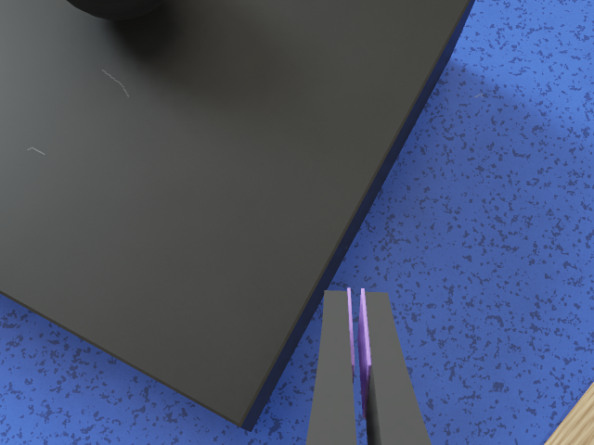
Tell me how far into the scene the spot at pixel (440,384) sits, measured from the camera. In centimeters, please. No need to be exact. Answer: 25 cm
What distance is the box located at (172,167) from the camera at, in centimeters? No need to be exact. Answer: 20 cm
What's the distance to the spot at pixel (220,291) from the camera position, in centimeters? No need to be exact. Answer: 19 cm
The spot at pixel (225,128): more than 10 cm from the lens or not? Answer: Yes
